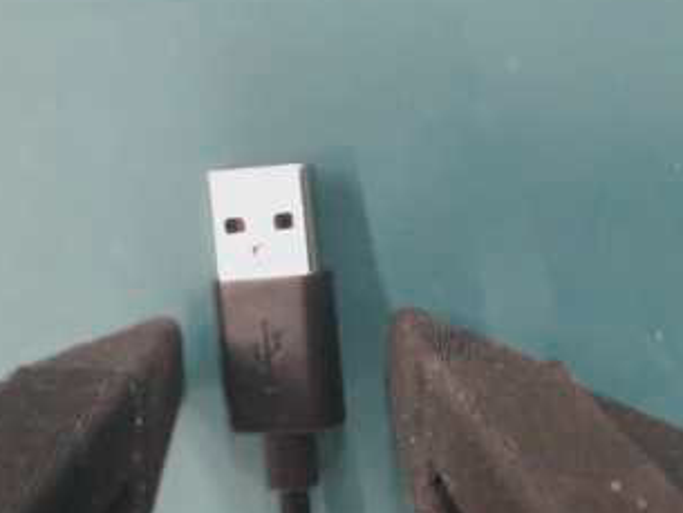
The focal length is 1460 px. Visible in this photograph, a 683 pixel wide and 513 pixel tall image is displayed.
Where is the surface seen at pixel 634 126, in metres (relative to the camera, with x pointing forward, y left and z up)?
(0.151, -0.030, 0.013)

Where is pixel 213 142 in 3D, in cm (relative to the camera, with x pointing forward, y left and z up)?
(15.5, 1.4, 1.2)

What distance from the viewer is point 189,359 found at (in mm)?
158

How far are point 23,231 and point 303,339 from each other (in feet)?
0.11

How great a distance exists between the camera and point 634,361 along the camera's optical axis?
154 mm

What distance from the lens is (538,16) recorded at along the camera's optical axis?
149 millimetres

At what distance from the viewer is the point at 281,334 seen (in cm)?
16.1

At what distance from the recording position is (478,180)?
0.502 feet

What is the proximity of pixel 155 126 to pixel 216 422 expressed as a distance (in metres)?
0.03

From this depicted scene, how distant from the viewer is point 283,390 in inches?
6.36

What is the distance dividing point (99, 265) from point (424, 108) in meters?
0.04

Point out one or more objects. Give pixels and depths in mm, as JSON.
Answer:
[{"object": "USB plug", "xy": [269, 296], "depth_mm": 161}]

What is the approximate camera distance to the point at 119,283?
0.519ft

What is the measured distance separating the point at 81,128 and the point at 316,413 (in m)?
0.04

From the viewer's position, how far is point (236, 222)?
16.3 cm
